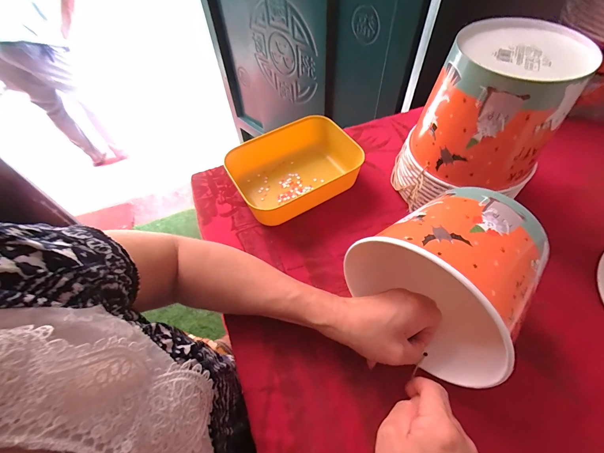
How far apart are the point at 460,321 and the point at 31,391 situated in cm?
35.2

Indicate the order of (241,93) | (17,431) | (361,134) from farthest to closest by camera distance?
1. (241,93)
2. (361,134)
3. (17,431)

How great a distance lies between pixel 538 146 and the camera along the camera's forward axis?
31.5 centimetres

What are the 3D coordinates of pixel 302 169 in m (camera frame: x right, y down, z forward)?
(0.002, -0.098, 0.496)

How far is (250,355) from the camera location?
33.0 cm

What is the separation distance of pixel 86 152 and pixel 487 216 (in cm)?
277.3

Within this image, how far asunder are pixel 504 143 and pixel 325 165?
26.7cm

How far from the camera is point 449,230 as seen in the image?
9.71 inches

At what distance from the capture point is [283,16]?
72.4 cm

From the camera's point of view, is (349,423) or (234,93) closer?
(349,423)

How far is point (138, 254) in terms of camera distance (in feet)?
0.960

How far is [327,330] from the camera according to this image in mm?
288

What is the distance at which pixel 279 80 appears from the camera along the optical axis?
0.873 metres

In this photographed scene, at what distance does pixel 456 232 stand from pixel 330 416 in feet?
0.730

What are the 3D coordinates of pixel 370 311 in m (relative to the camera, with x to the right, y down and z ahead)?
(0.068, 0.083, 0.284)

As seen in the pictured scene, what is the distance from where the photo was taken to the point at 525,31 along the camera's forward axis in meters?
0.308

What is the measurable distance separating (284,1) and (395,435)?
876 millimetres

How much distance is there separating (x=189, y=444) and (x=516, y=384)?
325 mm

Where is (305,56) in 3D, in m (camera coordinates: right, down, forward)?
(0.009, -0.435, 0.737)

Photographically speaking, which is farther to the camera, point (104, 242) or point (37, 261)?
point (104, 242)

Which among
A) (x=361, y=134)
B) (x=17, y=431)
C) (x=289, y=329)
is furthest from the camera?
(x=361, y=134)

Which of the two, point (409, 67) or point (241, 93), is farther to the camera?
point (241, 93)

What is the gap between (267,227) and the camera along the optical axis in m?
0.431
